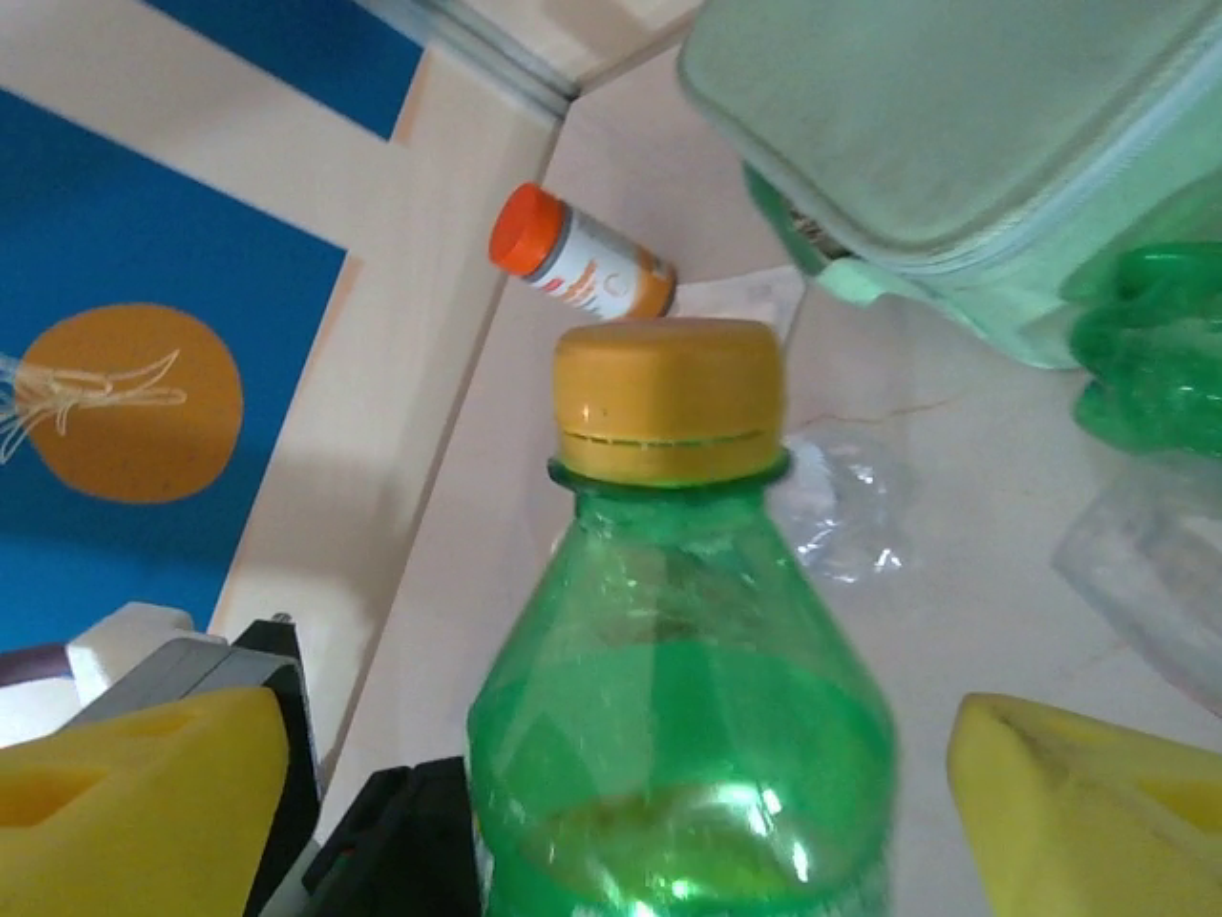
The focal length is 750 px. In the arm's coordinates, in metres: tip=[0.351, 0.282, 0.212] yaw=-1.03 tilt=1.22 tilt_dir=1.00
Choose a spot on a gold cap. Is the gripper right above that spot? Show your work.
Gold cap: at (669, 402)
Spot straight below the gripper: (618, 726)
Gap right in the image ≈ 0.024 m
Gap up in the image ≈ 0.031 m
Image right, in the arm's axes = (cos(yaw), sin(yaw)) = (cos(-1.03), sin(-1.03)) = (0.515, -0.857)
Image up, in the arm's axes = (-sin(yaw), cos(yaw)) = (0.857, 0.515)
Move = gap right · image right + gap up · image up = 0.024 · (0.515, -0.857) + 0.031 · (0.857, 0.515) = (0.039, -0.005) m
New position = tip + move = (0.351, 0.282) + (0.039, -0.005) = (0.390, 0.277) m
Length of the move = √(0.039² + (-0.005)²) = 0.039 m
Lined up (within 0.02 m)? 0.039 ≥ 0.02, so no
